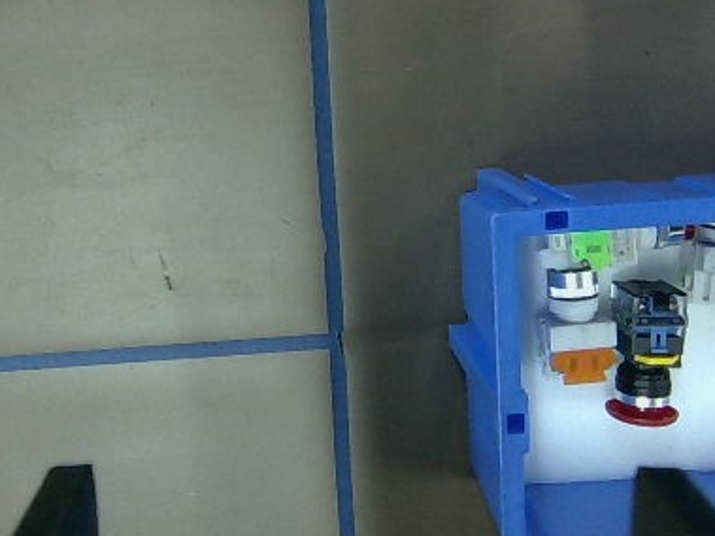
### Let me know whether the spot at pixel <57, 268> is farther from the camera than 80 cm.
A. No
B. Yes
A

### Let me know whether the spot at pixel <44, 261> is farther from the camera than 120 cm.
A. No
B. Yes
A

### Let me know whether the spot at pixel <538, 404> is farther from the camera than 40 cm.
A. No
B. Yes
B

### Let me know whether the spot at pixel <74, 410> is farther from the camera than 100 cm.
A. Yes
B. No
B

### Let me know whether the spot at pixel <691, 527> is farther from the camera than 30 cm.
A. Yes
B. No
B

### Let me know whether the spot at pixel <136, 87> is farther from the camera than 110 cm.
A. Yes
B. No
B

